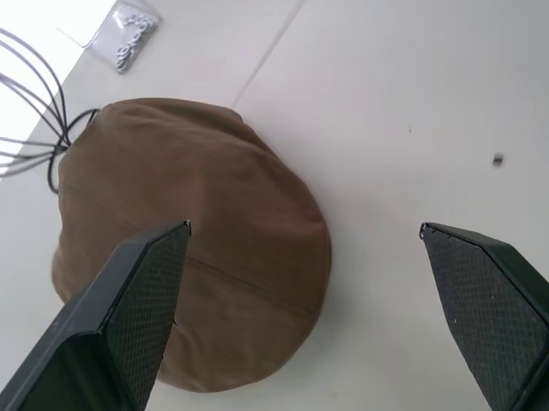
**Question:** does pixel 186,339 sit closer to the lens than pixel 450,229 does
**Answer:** no

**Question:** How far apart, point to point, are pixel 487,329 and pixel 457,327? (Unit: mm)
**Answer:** about 12 mm

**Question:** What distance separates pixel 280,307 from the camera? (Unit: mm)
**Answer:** about 203 mm

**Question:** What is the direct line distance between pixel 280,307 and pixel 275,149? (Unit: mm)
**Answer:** about 127 mm

